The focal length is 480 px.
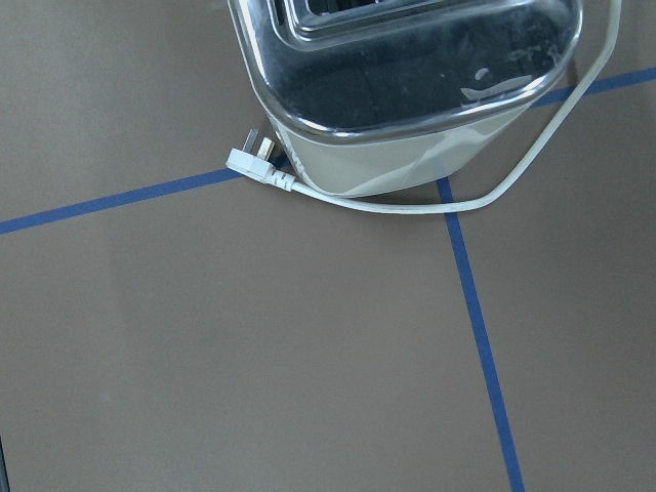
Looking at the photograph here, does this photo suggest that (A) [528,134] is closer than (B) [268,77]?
No

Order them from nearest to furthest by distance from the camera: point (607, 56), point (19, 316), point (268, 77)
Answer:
point (268, 77), point (607, 56), point (19, 316)

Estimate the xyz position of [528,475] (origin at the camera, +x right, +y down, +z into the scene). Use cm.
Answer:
(15.6, 17.6, 36.8)

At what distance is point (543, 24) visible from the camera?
0.203 meters

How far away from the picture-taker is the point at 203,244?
15.27 inches

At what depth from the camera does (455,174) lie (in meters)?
0.382

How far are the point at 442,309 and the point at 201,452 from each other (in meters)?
0.223

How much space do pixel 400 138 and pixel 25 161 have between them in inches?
13.44

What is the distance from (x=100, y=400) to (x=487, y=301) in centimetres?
32.0

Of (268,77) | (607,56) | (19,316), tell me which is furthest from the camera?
(19,316)

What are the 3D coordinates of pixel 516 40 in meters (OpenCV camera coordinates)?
(0.080, -0.089, 0.203)

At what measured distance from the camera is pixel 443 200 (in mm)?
382

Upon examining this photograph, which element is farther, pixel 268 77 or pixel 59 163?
pixel 59 163

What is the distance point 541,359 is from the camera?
1.221 ft

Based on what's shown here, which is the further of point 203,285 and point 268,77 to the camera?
point 203,285

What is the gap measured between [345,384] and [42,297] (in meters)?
0.258

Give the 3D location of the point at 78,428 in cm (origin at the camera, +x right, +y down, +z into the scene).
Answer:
(-20.2, 14.7, 38.4)

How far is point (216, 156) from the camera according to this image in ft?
1.283

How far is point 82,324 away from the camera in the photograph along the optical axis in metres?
0.388

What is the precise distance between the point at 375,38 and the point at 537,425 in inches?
12.46

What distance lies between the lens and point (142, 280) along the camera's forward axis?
1.274ft

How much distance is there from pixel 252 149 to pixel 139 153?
95mm

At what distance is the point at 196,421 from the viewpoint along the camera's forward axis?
0.381 metres
